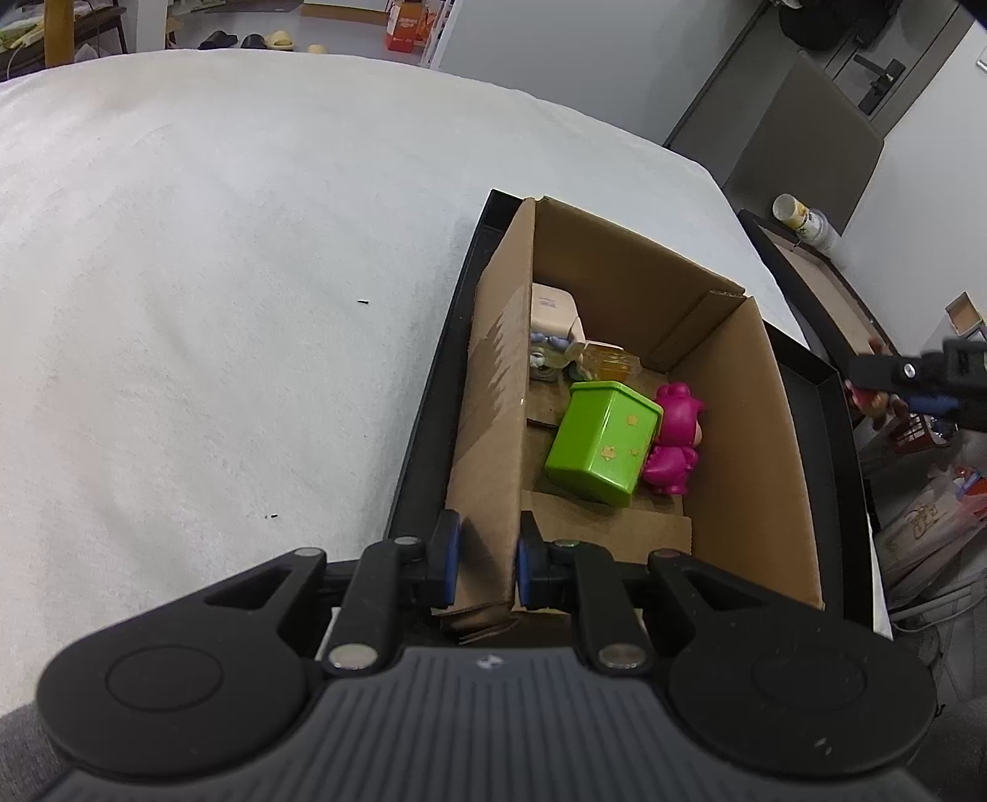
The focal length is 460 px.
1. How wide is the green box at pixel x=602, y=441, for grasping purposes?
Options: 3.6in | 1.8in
1.8in
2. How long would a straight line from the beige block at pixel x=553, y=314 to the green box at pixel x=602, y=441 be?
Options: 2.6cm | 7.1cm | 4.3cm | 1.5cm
7.1cm
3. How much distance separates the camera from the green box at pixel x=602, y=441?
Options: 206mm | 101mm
206mm
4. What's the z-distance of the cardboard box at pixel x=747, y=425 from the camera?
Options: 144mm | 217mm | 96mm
217mm
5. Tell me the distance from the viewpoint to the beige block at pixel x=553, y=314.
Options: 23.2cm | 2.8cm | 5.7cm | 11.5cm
23.2cm
